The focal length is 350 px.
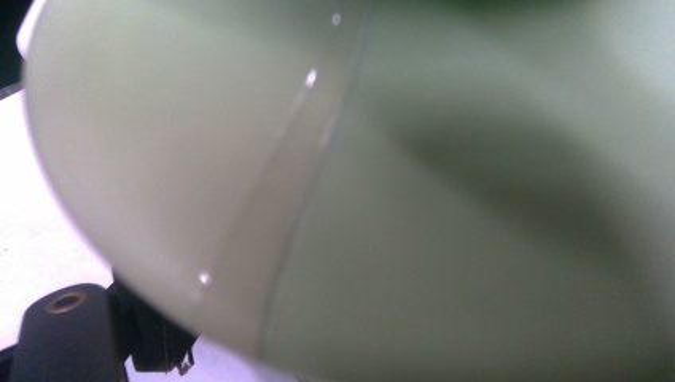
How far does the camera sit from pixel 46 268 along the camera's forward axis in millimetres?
245

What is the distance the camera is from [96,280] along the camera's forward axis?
0.790 feet

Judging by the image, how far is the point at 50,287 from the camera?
0.24 metres

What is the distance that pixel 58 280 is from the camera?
240 mm

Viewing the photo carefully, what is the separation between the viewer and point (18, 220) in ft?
0.86

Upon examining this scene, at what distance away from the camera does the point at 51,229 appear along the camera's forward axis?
25.9 centimetres

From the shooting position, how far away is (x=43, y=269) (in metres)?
0.24
